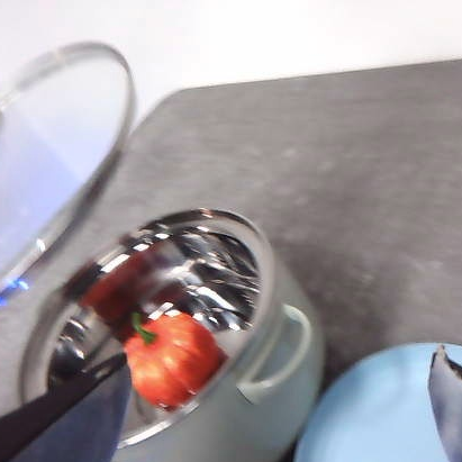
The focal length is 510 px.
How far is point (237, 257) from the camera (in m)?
0.47
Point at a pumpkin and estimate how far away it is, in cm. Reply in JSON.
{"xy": [170, 358], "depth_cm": 41.0}
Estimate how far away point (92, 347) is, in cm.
47.5
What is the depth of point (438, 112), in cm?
65.7
